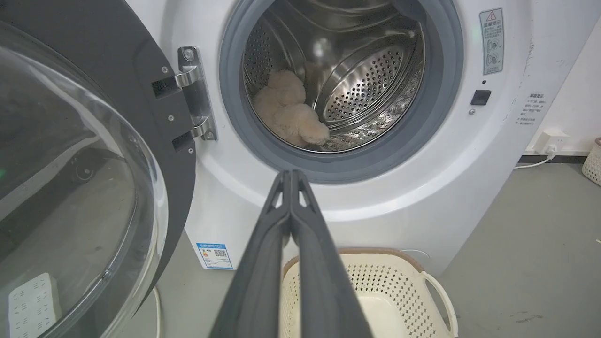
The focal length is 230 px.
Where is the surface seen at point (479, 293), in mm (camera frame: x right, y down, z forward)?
(461, 332, 556)

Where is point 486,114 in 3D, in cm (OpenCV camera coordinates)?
(28.4, -7.2, 33.4)

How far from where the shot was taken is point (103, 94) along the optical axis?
0.217 meters

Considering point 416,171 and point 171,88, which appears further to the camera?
point 416,171

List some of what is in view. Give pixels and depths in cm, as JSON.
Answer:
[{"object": "plush", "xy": [291, 115], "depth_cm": 57.9}]

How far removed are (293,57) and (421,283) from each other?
2.050ft

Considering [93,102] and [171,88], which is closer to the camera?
[93,102]

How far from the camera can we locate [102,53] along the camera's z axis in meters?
0.207

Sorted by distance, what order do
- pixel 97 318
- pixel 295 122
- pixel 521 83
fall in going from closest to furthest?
pixel 97 318 → pixel 521 83 → pixel 295 122

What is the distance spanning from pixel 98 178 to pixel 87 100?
4.70 inches

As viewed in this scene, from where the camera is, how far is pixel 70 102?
0.526 feet

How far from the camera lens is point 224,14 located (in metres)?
0.283

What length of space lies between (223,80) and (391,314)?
59.5cm

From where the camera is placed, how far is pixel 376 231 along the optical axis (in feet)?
1.543

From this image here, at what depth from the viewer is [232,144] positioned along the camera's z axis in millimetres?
393

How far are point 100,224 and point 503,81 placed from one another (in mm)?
549

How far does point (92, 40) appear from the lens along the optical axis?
0.649 ft

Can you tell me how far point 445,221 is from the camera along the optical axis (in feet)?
1.457
